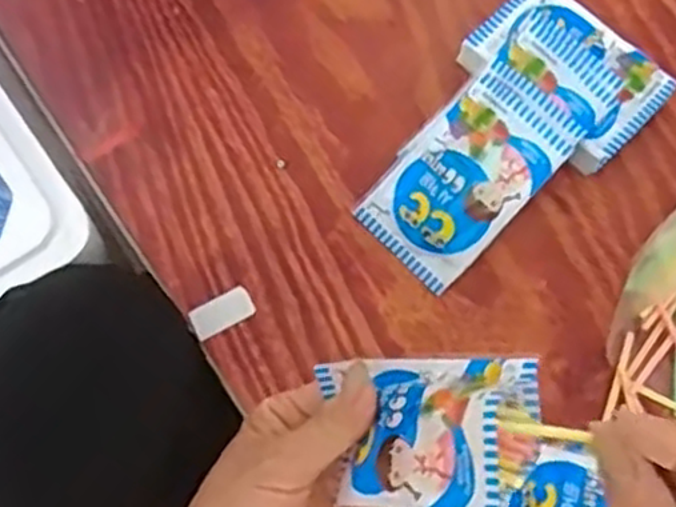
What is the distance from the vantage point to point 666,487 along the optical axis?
0.253 m

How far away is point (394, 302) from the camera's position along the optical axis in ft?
1.484

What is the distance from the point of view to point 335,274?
459 mm

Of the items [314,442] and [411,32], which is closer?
[314,442]

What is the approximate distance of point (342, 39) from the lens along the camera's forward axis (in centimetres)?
51.5

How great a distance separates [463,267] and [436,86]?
11.5 cm

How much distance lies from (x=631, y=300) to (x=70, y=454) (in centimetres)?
29.4

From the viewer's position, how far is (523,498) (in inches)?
15.66

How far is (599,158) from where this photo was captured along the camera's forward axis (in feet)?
1.541

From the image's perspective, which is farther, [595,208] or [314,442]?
[595,208]

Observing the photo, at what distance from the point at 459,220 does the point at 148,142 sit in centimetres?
18.1

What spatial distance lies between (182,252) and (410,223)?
0.123 meters

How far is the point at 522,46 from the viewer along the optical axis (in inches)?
18.28

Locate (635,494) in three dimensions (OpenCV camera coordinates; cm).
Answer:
(8.9, 7.2, 25.4)

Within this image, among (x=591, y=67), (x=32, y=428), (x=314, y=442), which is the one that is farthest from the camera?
(x=591, y=67)

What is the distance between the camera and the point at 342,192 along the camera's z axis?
47.4 centimetres

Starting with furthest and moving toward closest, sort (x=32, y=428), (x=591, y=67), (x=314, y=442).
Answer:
(x=591, y=67)
(x=32, y=428)
(x=314, y=442)

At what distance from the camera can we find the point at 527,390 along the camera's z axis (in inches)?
12.02

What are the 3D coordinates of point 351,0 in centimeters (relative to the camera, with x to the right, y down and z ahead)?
(0.8, -15.4, 52.4)

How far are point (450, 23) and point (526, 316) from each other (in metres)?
0.188

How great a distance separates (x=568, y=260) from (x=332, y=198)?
0.437 feet

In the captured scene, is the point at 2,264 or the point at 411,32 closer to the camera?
the point at 2,264

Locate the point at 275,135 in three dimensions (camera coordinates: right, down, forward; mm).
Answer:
(-36, -67, 487)
